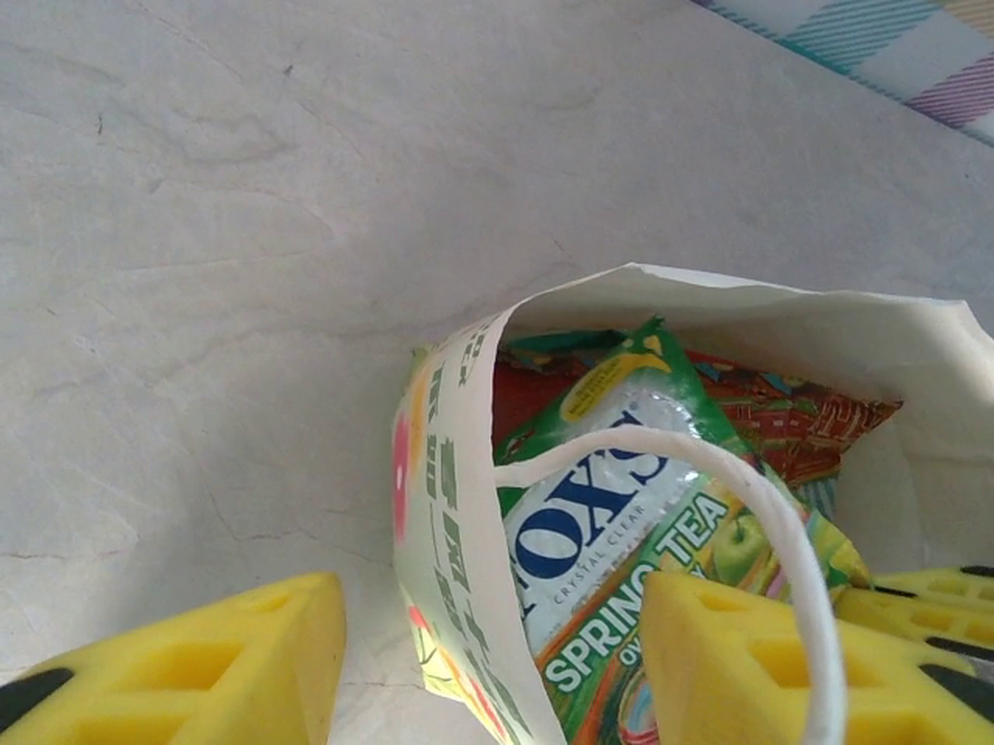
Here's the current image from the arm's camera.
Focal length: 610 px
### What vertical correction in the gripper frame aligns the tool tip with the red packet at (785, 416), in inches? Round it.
The up/down move of the end effector in its own frame that lines it up with the red packet at (785, 416) is 2in down.

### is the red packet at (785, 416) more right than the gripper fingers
Yep.

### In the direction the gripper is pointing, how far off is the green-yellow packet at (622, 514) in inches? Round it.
Depth-wise, along the approach, the green-yellow packet at (622, 514) lies in front of the fingers by 3in.

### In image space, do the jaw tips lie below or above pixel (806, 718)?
The jaw tips appear above pixel (806, 718) in the frame.

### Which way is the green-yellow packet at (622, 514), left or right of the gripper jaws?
For alignment with the green-yellow packet at (622, 514), the direction of travel is right.

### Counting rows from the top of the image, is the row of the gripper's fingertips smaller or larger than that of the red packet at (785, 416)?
The row number is larger for the gripper's fingertips.

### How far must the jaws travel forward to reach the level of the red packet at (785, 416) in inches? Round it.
The approach-axis offset between the TCP and the red packet at (785, 416) is 5in.

